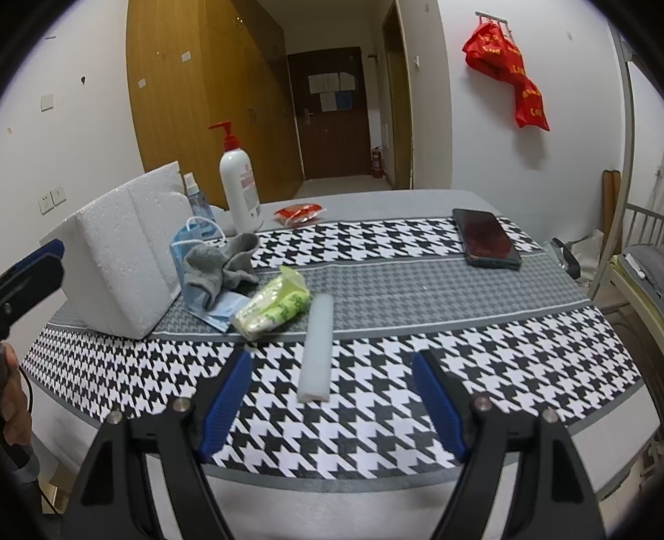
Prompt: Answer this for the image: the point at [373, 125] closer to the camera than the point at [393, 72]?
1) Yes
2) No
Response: 2) No

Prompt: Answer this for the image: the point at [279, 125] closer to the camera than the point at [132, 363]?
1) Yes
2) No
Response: 2) No

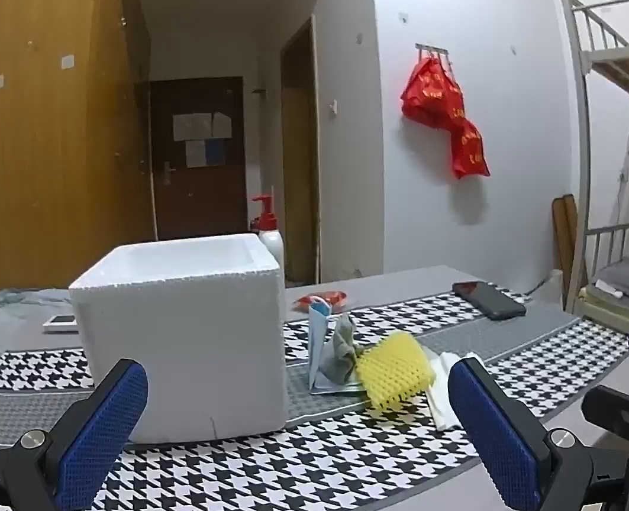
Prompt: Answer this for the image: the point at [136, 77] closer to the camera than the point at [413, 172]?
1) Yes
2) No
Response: 2) No

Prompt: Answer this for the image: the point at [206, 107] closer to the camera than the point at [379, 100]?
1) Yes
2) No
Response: 2) No

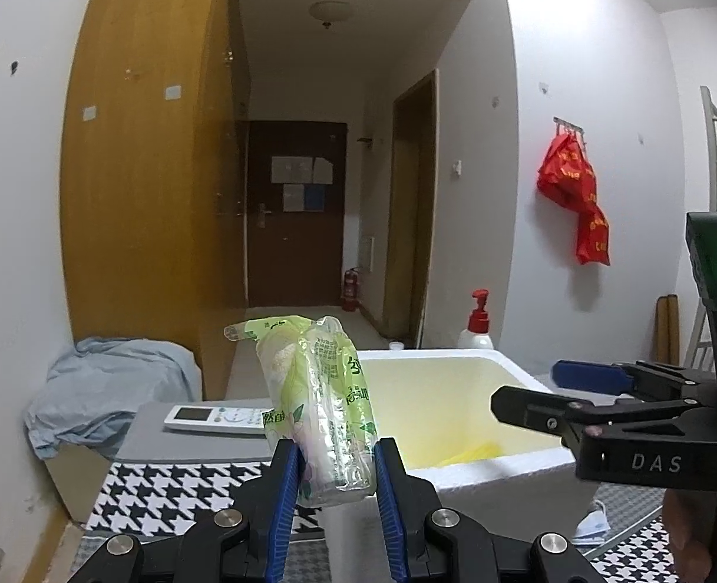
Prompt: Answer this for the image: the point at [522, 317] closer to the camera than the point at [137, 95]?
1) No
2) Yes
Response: 1) No

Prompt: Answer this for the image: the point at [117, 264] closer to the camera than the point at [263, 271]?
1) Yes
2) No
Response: 1) Yes

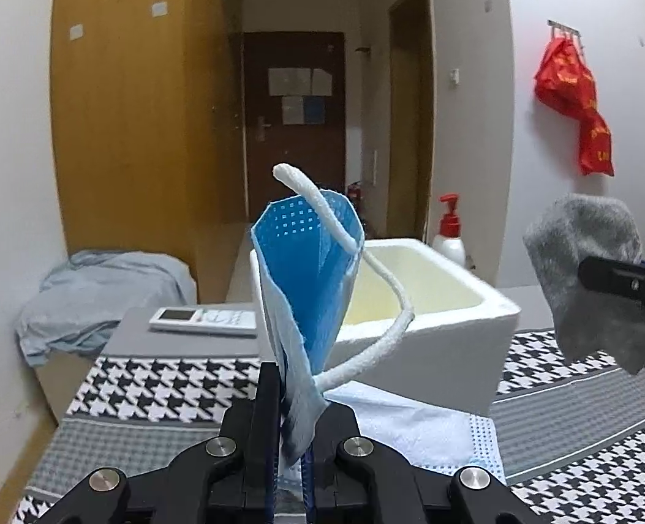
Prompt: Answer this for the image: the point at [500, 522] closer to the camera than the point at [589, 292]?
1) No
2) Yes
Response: 2) Yes

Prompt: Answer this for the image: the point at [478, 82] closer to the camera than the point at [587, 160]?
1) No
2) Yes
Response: 1) No

